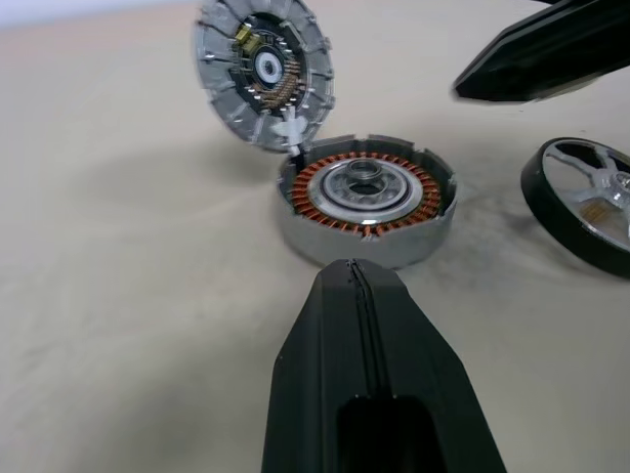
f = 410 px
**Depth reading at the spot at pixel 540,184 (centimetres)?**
About 19.9 cm.

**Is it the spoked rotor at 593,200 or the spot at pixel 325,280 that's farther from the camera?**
The spoked rotor at 593,200.

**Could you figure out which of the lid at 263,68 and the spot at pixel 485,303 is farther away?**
The lid at 263,68.

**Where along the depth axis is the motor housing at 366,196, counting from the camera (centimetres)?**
About 20.4 cm.

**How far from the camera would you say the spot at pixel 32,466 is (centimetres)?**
About 13.3 cm.

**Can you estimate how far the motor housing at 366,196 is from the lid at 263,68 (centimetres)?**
About 9.0 cm.

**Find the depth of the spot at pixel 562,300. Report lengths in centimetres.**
About 18.6 cm.

